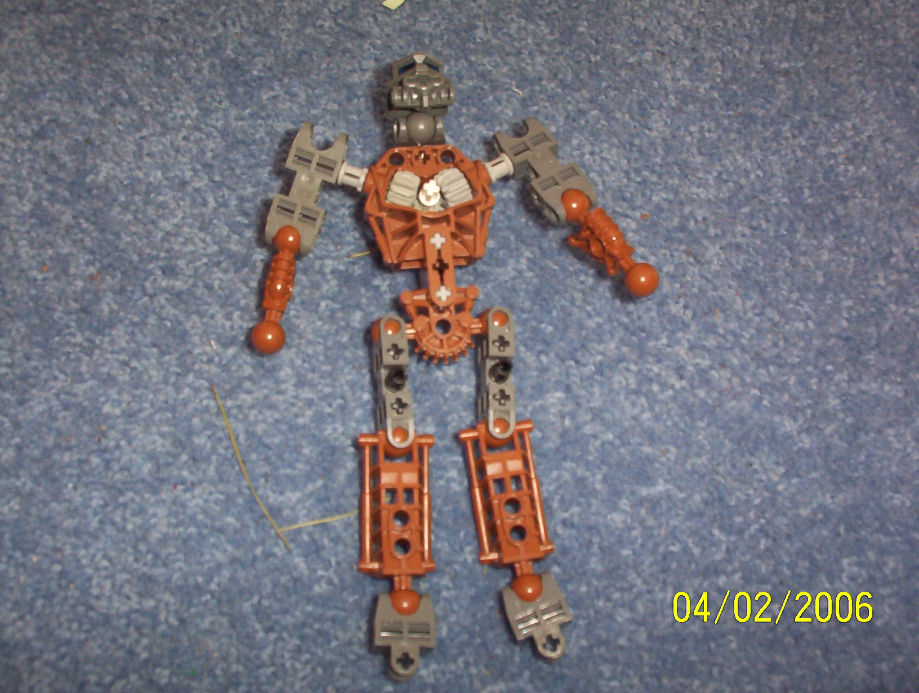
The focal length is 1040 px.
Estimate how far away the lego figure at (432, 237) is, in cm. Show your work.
Opposite edges: (539, 121), (396, 674)
Physical size ≈ 16.9 cm
Apparent size = sqrt((539 - 396)^2 + (674 - 121)^2) = 571 px
Depth = focal length * physical size / apparent size = 1040 * 16.9 / 571 = 30.8 cm
